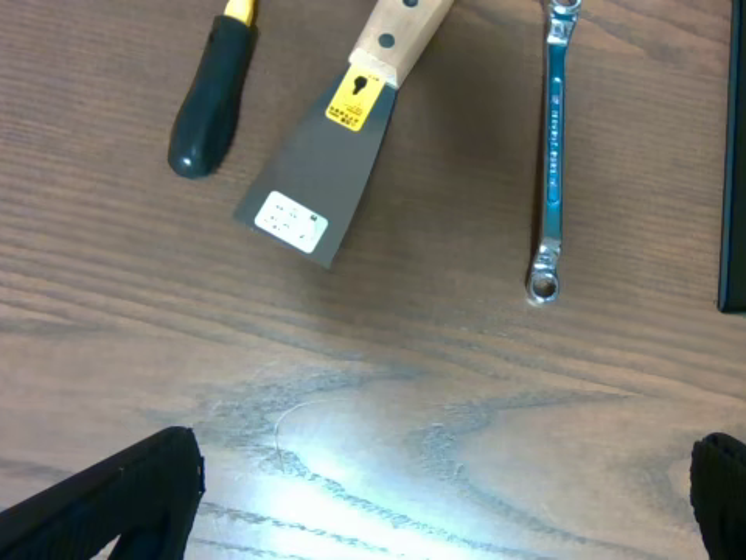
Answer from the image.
Query: After a 10 centimetres push forward along its pointing axis, is the end effector still shy of the putty knife? (Y/N)
Result: Y
Query: how far to the wrench from the fingertips
Result: About 16.6 centimetres
Query: What's the left-right separation from the fingertips to the putty knife?
Result: 7.0 centimetres to the left
